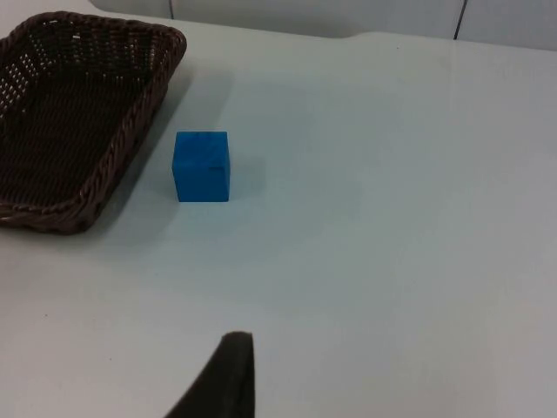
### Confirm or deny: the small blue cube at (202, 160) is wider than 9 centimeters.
No

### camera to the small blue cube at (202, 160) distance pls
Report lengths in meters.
~0.471 meters

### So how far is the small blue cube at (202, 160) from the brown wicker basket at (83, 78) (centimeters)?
~21.8 centimeters

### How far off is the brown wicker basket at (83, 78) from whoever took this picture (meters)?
~0.593 meters

